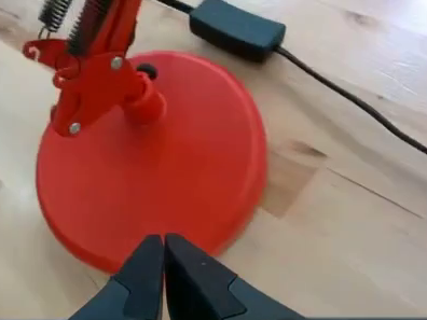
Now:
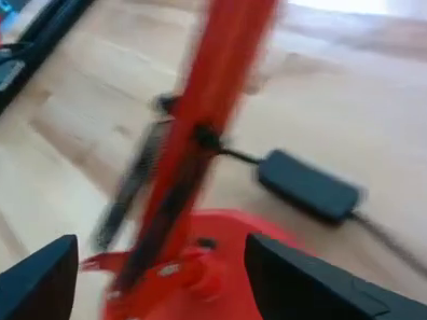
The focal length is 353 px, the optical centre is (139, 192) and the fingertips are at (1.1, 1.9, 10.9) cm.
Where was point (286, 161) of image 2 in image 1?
[217, 2]
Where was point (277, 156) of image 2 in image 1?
[209, 1]
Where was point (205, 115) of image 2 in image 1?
out of view
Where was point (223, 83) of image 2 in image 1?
out of view
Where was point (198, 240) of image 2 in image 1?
[139, 68]
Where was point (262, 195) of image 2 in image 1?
[196, 45]
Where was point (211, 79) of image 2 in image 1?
out of view
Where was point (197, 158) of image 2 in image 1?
out of view
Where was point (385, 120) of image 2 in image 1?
out of view
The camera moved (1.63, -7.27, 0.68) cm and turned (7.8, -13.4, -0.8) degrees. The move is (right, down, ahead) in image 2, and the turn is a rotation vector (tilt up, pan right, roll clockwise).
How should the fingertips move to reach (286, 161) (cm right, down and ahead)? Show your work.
Same point in image 1: (217, 2)
Lens distortion: small
Without the rotation = (217, 2) rotated by (-7.8, 13.4, 0.8) degrees = (304, 49)
Shift in y = 49 - 161 = -112 px
Pixels from centre = 49 - 192 = -143 px
Depth = (focal length × move down - pixels from centre × move ahead) / shift = (353 × (-7.27) - (-143) × 0.68) / (-112) = (-2566.31 - (-97.24)) / (-112) = -2469.07 / (-112) = 22.0 cm
Right of the camera = (x - centre x) × depth / focal length = (286 - 139) × 22.0 / 353 = 9.2 cm
Down from the camera = (y - centre y) × depth / focal length = (161 - 192) × 22.0 / 353 = -1.9 cm
From the fingertips = (right, down, depth) - fingertips = (9.2, -1.9, 22.0) - (1.1, 1.9, 10.9) = (8.1, -3.8, 11.1) cm
Is that point where the fingertips would close? no
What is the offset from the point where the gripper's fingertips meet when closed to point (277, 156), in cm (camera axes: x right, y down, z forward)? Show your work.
Same point in image 1: (209, 1)
Lens distortion: small
Without the rotation = (209, 1) rotated by (-7.8, 13.4, 0.8) degrees = (296, 49)
Shift in y = 49 - 156 = -107 px
Pixels from centre = 49 - 192 = -143 px
Depth = (focal length × move down - pixels from centre × move ahead) / shift = (353 × (-7.27) - (-143) × 0.68) / (-107) = (-2566.31 - (-97.24)) / (-107) = -2469.07 / (-107) = 23.1 cm
Right of the camera = (x - centre x) × depth / focal length = (277 - 139) × 23.1 / 353 = 9.0 cm
Down from the camera = (y - centre y) × depth / focal length = (156 - 192) × 23.1 / 353 = -2.4 cm
From the fingertips = (right, down, depth) - fingertips = (9.0, -2.4, 23.1) - (1.1, 1.9, 10.9) = (7.9, -4.3, 12.2) cm
Is that point where the fingertips would close? no
